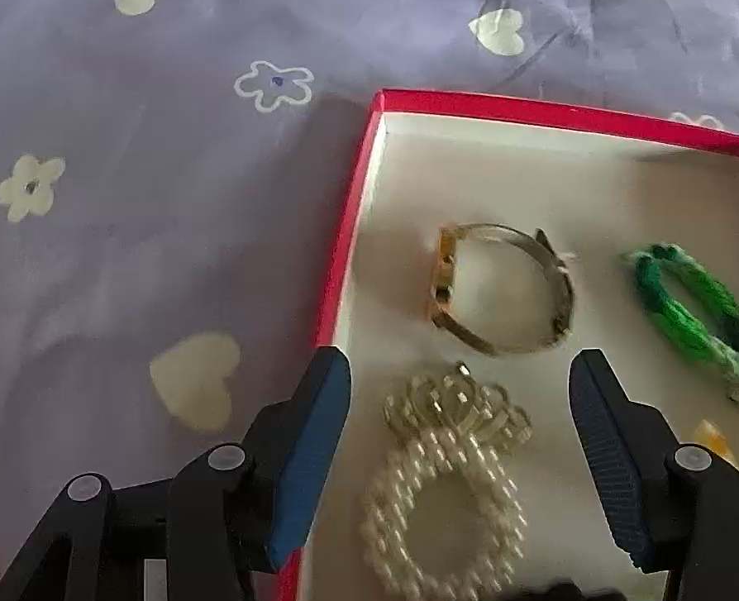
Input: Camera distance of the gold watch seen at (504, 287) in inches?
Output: About 8.0 inches.
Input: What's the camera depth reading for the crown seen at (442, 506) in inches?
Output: About 6.4 inches.
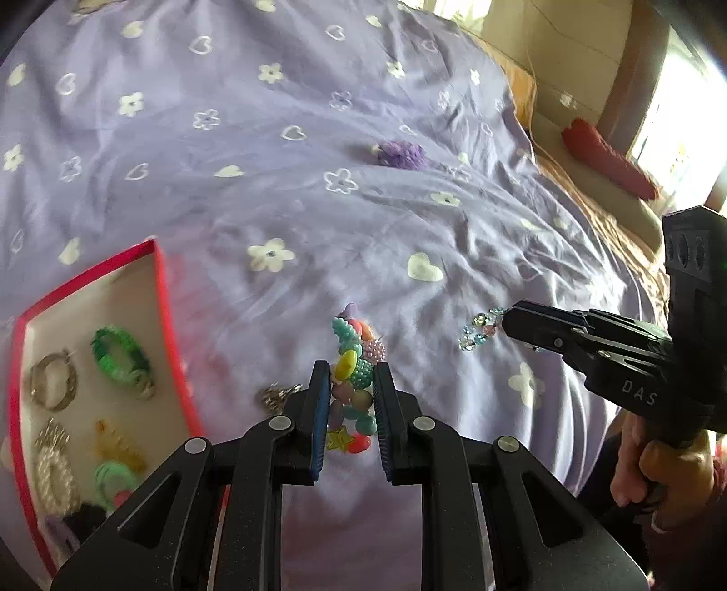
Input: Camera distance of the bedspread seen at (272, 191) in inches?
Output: About 11.6 inches.
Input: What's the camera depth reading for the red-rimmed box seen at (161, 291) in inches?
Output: About 7.2 inches.
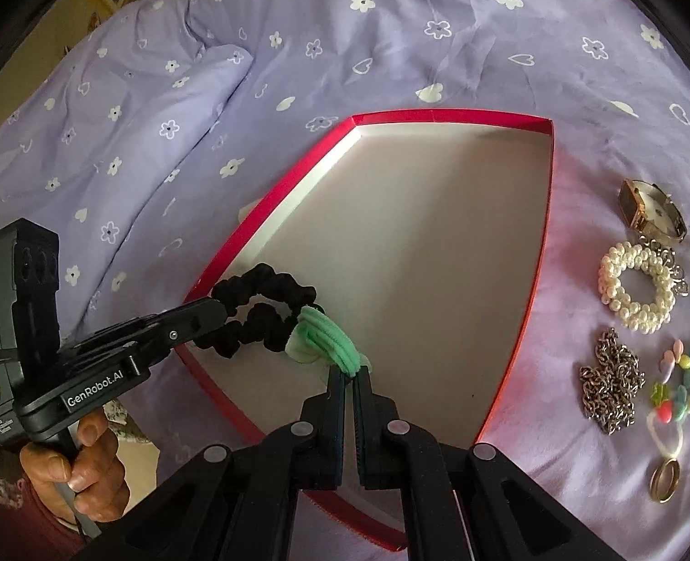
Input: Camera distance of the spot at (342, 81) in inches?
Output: About 14.2 inches.
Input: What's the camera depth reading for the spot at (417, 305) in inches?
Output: About 5.8 inches.
